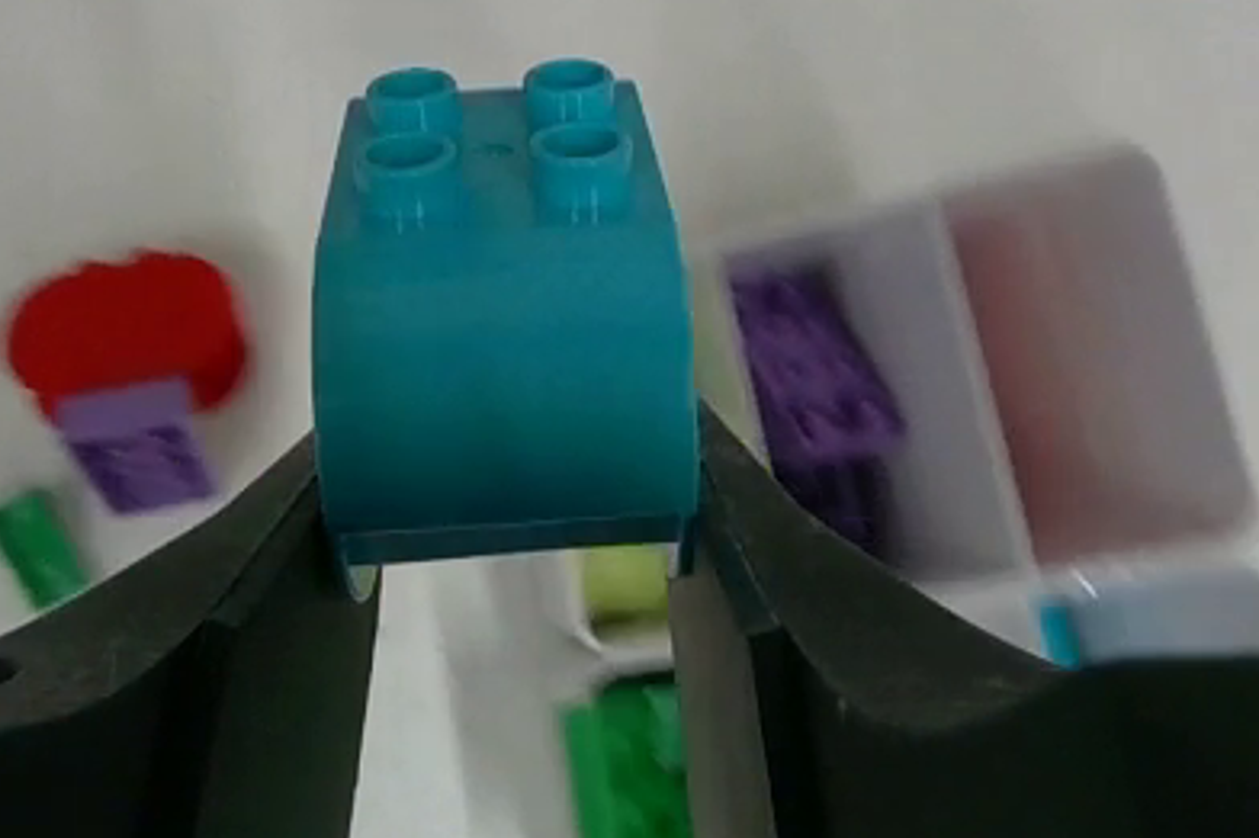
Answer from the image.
the cyan lego at pixel (505,338) grasp width (centimetres) = 3.2
the purple lego at pixel (133,444)/the cyan lego at pixel (505,338) closer to camera = cyan lego
the purple lego at pixel (133,444) aperture needed (centimetres) = 3.0
